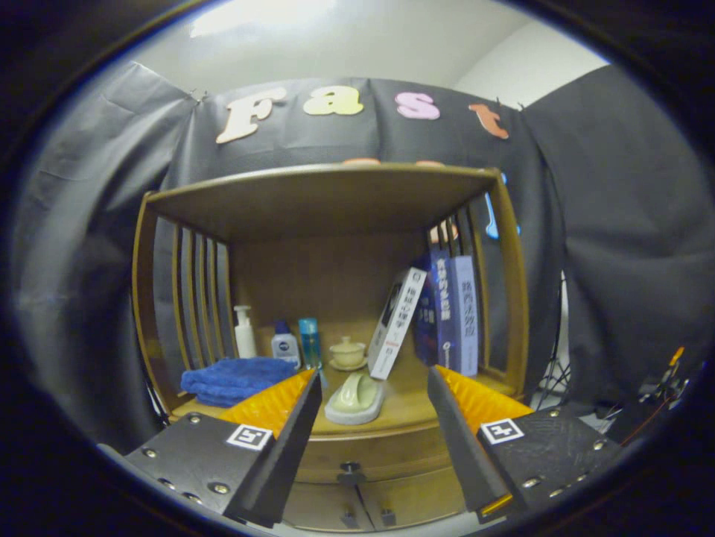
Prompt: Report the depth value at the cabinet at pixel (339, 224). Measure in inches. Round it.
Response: It's 21in away.

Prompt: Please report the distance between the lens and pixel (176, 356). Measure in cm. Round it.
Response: 57cm or so.

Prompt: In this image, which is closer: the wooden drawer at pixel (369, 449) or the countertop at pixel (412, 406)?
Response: The wooden drawer is the nearer one.

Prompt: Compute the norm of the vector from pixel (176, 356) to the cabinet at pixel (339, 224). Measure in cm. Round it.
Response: That's roughly 69cm.

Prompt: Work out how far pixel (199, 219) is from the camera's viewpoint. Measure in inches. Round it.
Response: Approximately 15in.

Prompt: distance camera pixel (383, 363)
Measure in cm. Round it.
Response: It's roughly 43cm from the lens.

